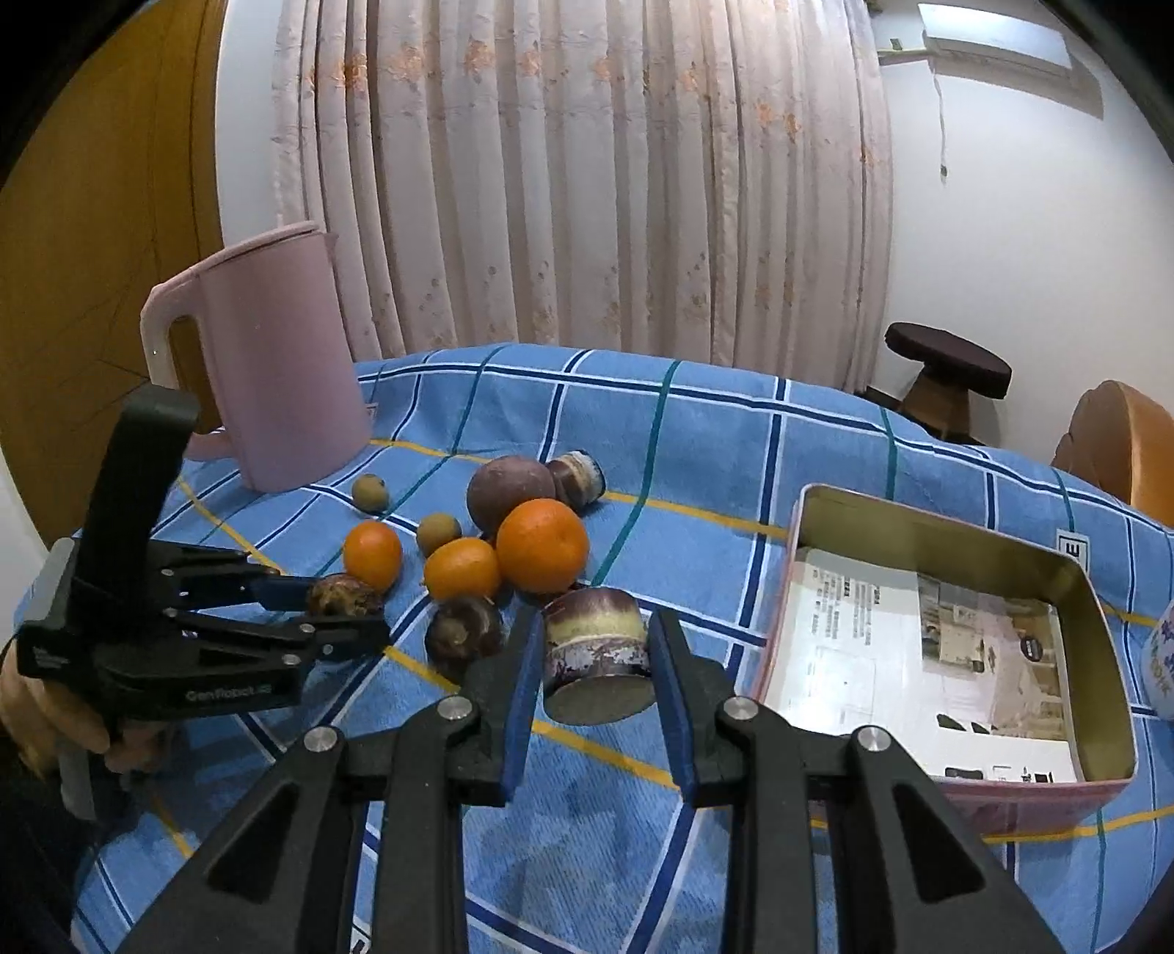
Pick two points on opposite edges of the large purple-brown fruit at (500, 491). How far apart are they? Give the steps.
Real size: about 4.8 cm
Endpoints: (468, 511), (543, 466)
Apparent size = sqrt((543 - 468)^2 + (511 - 466)^2) = 87 px
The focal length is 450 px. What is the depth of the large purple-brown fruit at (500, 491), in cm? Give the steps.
Depth = focal length * real size / apparent size = 450 * 4.8 / 87 = 24.8 cm
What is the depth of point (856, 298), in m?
1.670
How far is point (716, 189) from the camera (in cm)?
105.9
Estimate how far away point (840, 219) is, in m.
1.379
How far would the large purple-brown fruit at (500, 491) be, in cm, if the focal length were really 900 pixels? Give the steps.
Depth = focal length * real size / apparent size = 900 * 4.8 / 87 = 49.7 cm
